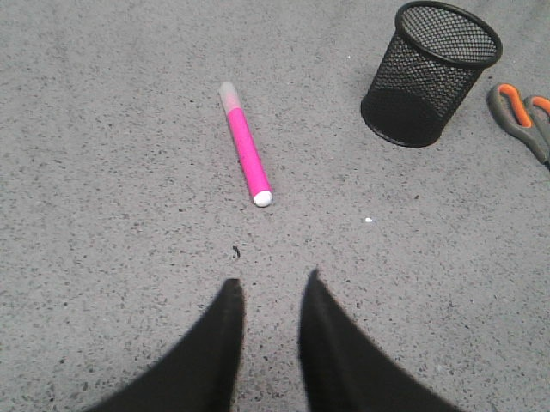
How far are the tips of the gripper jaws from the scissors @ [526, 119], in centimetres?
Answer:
about 42.1 cm
